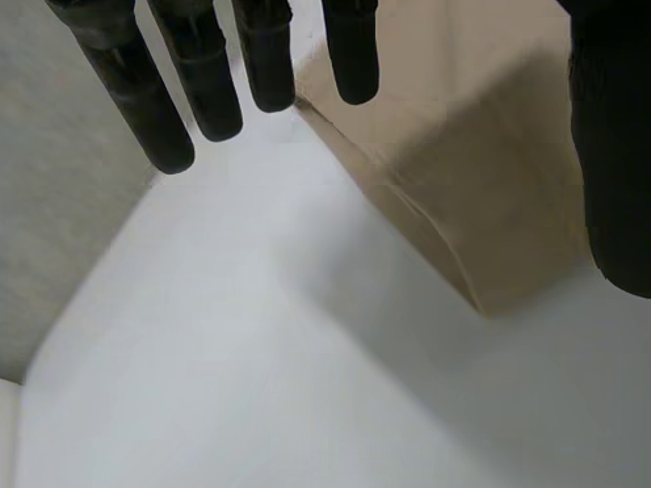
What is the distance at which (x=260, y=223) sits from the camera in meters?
0.324

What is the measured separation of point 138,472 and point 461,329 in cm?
20.9

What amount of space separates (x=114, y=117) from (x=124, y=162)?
4.6 cm

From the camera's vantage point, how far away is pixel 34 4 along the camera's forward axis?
478mm

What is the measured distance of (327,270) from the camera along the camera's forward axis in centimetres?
24.5

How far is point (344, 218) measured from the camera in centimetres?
25.8

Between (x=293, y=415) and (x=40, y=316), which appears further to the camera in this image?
(x=40, y=316)

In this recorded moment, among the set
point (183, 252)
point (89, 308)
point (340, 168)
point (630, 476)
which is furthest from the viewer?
point (89, 308)

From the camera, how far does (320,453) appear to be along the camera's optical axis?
0.189 m

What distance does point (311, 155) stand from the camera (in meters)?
0.319

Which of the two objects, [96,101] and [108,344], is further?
[96,101]

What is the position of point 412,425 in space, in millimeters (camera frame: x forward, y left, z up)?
(165, -29, -59)

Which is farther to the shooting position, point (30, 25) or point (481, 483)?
point (30, 25)

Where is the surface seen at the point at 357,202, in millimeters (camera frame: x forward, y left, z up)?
(256, -16, 20)

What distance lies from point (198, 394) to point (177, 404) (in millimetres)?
20

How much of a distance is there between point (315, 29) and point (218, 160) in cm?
13.7

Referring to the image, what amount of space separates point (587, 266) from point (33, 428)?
479mm

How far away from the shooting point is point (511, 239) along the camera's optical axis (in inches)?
6.78

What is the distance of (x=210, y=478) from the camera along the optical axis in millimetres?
232

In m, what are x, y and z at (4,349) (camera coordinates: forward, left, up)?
(0.563, 0.340, -0.113)

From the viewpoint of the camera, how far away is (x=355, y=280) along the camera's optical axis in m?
0.226

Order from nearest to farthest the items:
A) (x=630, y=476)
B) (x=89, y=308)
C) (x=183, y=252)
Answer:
(x=630, y=476) < (x=183, y=252) < (x=89, y=308)

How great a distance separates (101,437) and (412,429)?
257mm
